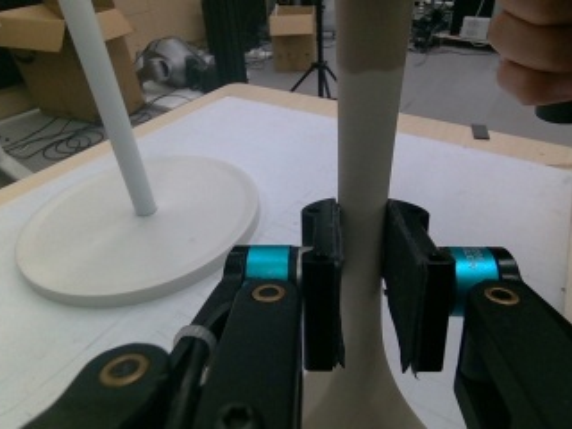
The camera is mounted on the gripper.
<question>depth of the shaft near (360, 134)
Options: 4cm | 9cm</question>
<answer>9cm</answer>
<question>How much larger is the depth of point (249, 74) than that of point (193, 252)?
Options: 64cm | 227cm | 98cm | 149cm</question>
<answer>227cm</answer>
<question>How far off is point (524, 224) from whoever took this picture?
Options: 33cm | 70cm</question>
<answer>33cm</answer>
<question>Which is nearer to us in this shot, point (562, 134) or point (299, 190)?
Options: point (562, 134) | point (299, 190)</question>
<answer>point (299, 190)</answer>
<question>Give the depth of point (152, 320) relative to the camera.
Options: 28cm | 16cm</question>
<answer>28cm</answer>
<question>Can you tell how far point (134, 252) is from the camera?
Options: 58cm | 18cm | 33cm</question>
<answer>33cm</answer>
